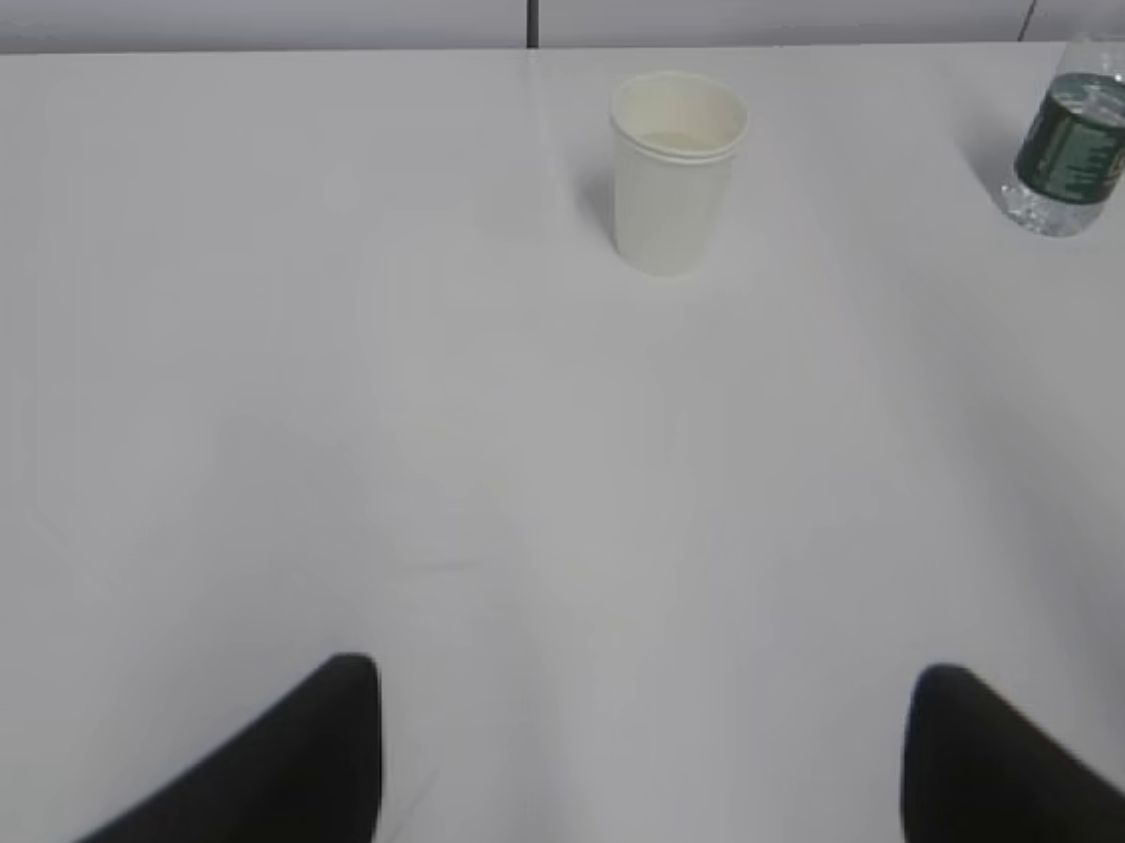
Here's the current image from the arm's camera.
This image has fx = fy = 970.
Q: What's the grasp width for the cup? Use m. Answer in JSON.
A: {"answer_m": 0.061}
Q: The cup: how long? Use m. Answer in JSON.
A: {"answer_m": 0.102}
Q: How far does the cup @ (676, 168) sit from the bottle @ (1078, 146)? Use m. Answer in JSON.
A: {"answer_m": 0.243}
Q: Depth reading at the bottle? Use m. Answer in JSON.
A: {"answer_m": 0.550}
